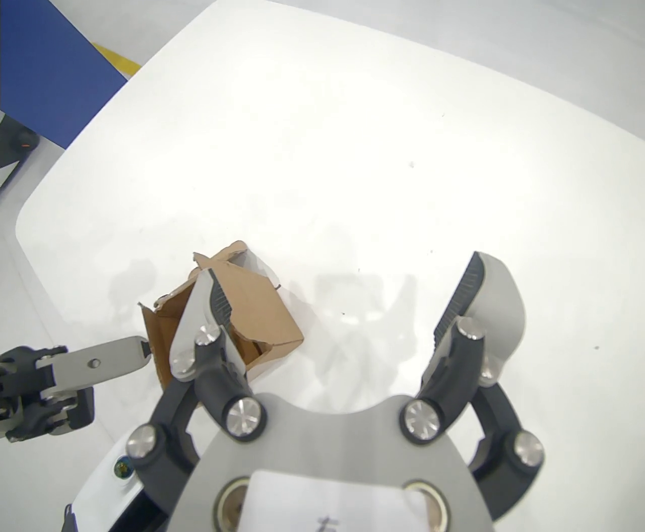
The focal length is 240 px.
Camera-to-spot at x=212, y=28 range? Answer in cm. Just the number.
41.7
the depth at the spot at x=312, y=359? Answer in cm. Just the number.
23.9
From where the camera stands, is the spot at x=150, y=396 or the spot at x=544, y=445 closer?
spot at x=544, y=445
Could you estimate how far the spot at x=275, y=385 is from the camera? Answer in cm. Just the number.
23.6
How far from the camera would you say the spot at x=583, y=95 is? Answer in cm. Just the number.
104.3
what depth is the spot at x=412, y=212 at
Answer in cm. Just the number.
27.1
Please give distance of the spot at x=412, y=212 from the spot at x=583, y=95. Answer in cm. Just the number.
148.0
